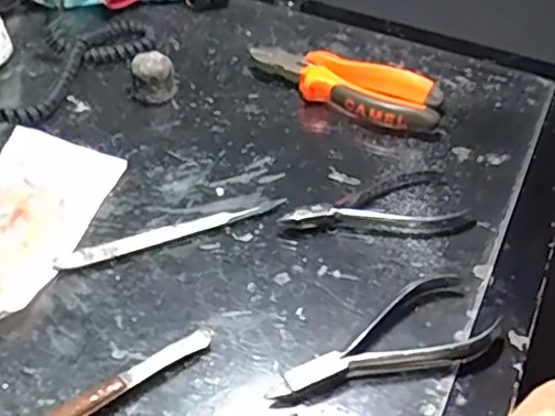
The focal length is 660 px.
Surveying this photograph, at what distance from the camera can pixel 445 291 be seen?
0.36 meters

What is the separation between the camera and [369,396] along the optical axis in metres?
0.32

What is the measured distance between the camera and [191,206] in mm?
411

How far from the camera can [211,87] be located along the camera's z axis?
0.51m

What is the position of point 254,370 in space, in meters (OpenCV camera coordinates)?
(-0.011, 0.080, 0.325)

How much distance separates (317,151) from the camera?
45.6 centimetres

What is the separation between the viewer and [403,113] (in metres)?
0.46

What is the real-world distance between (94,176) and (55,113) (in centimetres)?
8.5

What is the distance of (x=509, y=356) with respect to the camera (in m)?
0.34

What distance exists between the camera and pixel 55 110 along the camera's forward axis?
0.48 meters

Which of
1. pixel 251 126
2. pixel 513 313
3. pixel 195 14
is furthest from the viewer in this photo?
pixel 195 14

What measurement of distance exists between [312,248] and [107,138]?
0.17 m

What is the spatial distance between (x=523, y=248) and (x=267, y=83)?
23.3 centimetres

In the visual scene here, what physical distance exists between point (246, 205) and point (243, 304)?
77 millimetres

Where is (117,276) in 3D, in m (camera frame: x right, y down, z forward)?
(-0.088, 0.038, 0.368)

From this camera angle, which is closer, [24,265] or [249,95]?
[24,265]

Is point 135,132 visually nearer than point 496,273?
No

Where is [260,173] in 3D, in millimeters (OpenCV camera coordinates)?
(-11, -23, 438)

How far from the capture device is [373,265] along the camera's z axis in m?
0.38

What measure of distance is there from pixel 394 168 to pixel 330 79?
88 millimetres

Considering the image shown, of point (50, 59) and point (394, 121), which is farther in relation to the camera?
point (50, 59)

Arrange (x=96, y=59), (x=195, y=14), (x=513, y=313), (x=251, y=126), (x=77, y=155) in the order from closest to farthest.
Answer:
(x=513, y=313)
(x=77, y=155)
(x=251, y=126)
(x=96, y=59)
(x=195, y=14)

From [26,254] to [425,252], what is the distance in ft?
0.75
